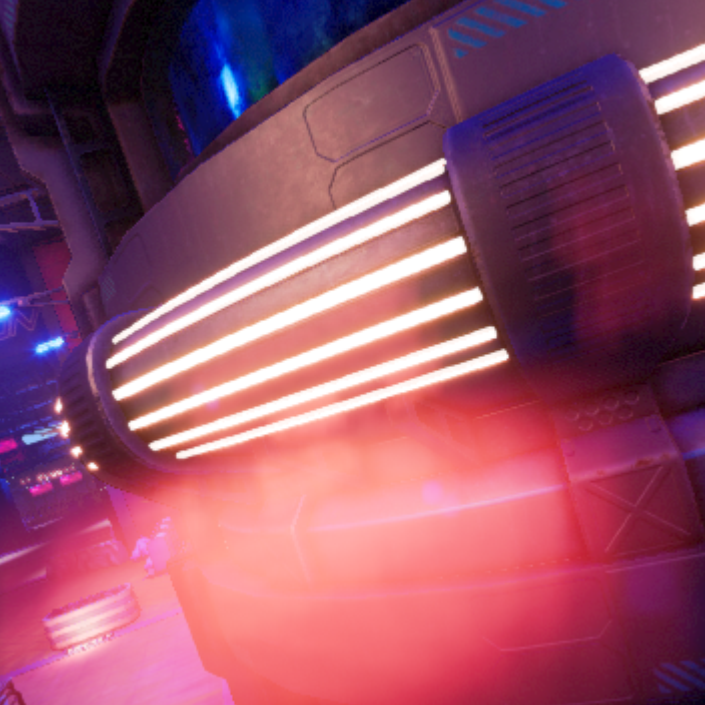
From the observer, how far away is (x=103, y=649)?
44.1 feet

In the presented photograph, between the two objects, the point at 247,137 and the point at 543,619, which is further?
the point at 247,137

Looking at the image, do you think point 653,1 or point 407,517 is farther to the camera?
point 407,517

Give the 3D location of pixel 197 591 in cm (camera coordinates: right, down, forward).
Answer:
(-133, 205, 515)

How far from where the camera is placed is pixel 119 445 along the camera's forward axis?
305 cm

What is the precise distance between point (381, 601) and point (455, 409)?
3.50 ft

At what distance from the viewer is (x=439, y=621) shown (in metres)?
3.02

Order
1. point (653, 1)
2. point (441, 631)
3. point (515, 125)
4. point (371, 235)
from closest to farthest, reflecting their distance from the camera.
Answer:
point (515, 125), point (371, 235), point (653, 1), point (441, 631)

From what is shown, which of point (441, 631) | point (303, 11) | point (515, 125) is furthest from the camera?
point (303, 11)

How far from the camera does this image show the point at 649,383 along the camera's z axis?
288 cm

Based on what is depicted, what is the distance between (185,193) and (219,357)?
1243 millimetres

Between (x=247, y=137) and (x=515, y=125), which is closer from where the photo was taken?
(x=515, y=125)

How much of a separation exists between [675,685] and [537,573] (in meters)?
0.71

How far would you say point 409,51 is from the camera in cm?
284

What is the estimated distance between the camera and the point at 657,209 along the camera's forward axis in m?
1.91

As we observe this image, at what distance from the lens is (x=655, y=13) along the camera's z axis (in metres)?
2.66

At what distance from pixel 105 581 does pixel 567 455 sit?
21945 millimetres

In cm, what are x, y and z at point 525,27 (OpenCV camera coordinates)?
(65, -122, 271)

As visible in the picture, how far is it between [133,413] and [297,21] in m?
2.33

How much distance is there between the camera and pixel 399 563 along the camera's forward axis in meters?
3.28

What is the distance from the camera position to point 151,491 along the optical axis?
17.1ft

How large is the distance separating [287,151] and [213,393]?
120 cm

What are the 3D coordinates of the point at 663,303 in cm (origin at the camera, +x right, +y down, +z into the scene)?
(92, -13, 203)
